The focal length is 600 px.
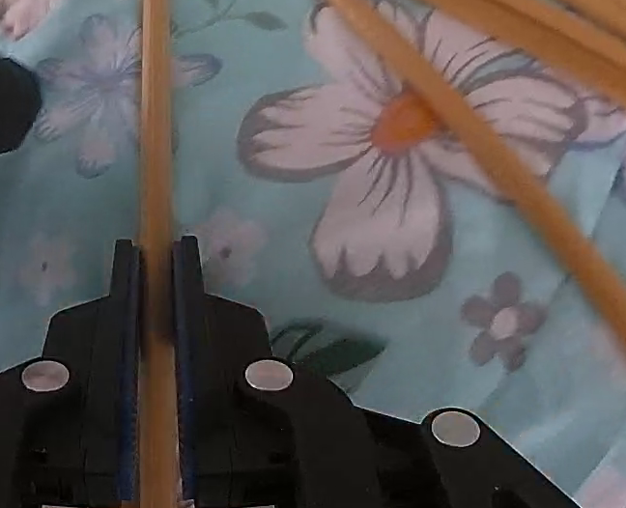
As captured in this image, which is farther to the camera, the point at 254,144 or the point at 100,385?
the point at 254,144

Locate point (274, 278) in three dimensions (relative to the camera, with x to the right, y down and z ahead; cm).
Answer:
(-0.7, 0.5, 11.9)

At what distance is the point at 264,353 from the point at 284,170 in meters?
0.05

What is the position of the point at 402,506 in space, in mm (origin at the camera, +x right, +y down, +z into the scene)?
(14, 35, 76)

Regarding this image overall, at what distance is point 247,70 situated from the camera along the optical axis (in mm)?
133

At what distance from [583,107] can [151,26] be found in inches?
4.18

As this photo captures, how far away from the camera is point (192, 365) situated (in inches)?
3.49

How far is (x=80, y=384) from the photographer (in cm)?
8.2

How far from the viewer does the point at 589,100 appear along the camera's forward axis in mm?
120

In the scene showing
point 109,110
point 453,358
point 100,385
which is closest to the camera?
point 100,385

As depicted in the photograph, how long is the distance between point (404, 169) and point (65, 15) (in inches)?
4.07

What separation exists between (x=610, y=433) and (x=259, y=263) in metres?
0.08

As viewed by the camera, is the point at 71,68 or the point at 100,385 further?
the point at 71,68

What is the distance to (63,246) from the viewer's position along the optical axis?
0.415ft

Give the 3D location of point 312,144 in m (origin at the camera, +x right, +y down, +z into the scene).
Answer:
(0.000, -0.023, 0.126)

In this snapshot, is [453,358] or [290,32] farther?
[290,32]

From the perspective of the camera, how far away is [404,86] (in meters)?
0.13

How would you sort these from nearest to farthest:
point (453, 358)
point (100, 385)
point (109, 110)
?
point (100, 385)
point (453, 358)
point (109, 110)

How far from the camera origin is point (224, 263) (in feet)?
0.40

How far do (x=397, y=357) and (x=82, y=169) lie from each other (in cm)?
8.3

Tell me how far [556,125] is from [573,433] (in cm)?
6.3

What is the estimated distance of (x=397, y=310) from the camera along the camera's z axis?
11.4 cm

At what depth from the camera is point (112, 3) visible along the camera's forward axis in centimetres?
14.4
